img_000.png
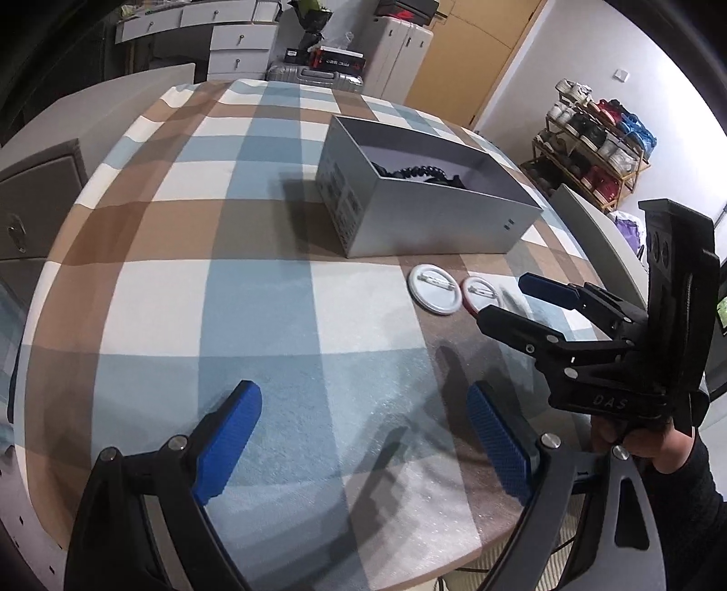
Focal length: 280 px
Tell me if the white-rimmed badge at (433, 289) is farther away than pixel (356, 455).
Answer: Yes.
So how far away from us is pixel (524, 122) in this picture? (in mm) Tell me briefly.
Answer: The camera depth at pixel (524, 122) is 1534 mm.
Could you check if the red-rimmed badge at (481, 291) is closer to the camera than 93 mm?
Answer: No.
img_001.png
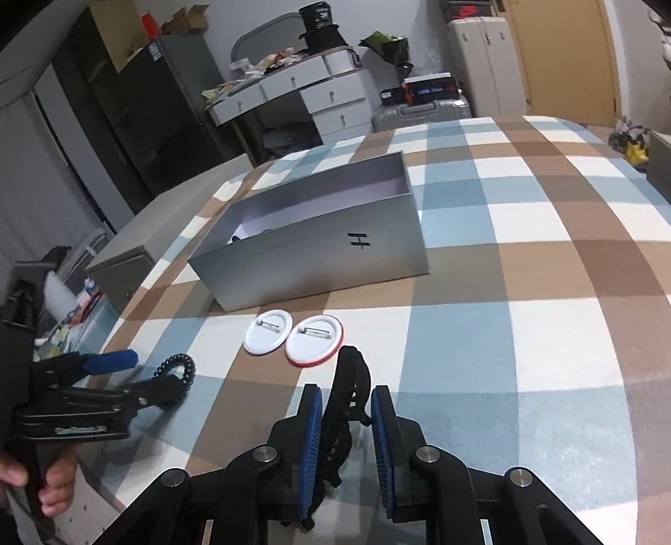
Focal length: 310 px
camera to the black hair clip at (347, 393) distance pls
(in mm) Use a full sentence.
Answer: The range from the camera to the black hair clip at (347, 393) is 118 mm.
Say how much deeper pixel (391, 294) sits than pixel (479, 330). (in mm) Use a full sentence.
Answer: Taking pixel (479, 330) as the reference, pixel (391, 294) is farther away by 49 mm.
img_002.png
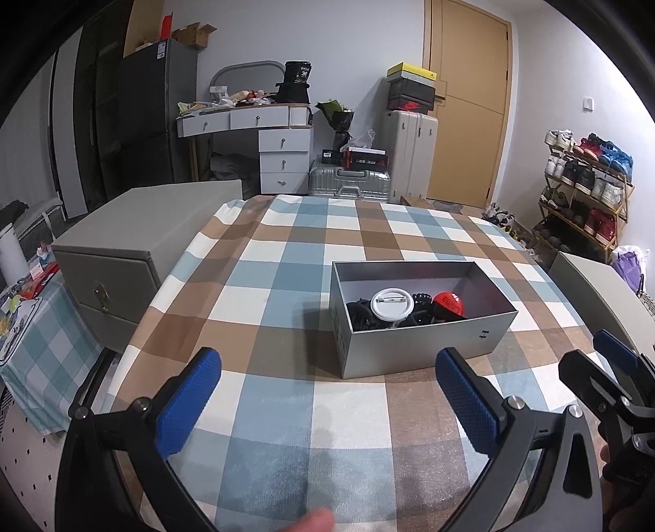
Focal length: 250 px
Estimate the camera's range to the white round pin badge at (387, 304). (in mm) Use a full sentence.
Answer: The camera is separated from the white round pin badge at (387, 304) by 239 mm.
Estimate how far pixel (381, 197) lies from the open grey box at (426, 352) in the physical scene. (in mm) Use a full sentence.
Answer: The distance of the open grey box at (426, 352) from pixel (381, 197) is about 1338 mm.
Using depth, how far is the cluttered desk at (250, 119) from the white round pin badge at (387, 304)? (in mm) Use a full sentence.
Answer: The cluttered desk at (250, 119) and the white round pin badge at (387, 304) sit about 1588 mm from each other.
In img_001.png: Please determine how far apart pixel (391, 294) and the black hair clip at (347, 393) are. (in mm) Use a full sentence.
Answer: The direct distance between pixel (391, 294) and the black hair clip at (347, 393) works out to 104 mm.
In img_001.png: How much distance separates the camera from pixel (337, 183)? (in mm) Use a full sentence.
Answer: Relative to the camera, pixel (337, 183) sits at a depth of 277 mm.
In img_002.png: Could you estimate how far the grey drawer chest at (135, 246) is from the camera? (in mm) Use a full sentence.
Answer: The depth of the grey drawer chest at (135, 246) is 298 mm.
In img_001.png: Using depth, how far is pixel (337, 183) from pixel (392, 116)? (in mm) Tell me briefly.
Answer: Straight-line distance, pixel (337, 183) to pixel (392, 116): 1222 mm.
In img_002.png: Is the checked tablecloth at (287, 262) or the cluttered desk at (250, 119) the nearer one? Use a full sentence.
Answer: Of the checked tablecloth at (287, 262) and the cluttered desk at (250, 119), the camera is closer to the checked tablecloth.
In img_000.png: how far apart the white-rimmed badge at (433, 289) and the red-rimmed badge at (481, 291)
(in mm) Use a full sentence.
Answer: Between the white-rimmed badge at (433, 289) and the red-rimmed badge at (481, 291), the distance is 47 mm.
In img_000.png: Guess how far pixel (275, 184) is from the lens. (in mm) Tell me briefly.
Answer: Measured from the camera, pixel (275, 184) is 205 mm away.
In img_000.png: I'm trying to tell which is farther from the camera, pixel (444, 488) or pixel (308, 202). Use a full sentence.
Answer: Of pixel (444, 488) and pixel (308, 202), the more remote from the camera is pixel (308, 202).
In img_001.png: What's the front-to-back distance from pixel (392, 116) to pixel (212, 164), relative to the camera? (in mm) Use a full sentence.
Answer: Seen from the camera, pixel (212, 164) lies further off than pixel (392, 116) by about 631 mm.
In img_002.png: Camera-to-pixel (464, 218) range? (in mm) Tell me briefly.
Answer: The camera depth at pixel (464, 218) is 581 mm.
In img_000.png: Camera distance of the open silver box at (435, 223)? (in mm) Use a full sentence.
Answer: The depth of the open silver box at (435, 223) is 181 mm.
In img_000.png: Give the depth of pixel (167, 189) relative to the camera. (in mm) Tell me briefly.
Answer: The distance between the lens and pixel (167, 189) is 169 mm.
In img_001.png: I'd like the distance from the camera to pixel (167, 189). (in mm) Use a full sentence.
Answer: From where the picture was taken, pixel (167, 189) is about 2190 mm away.
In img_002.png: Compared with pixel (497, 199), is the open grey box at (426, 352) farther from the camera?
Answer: No.
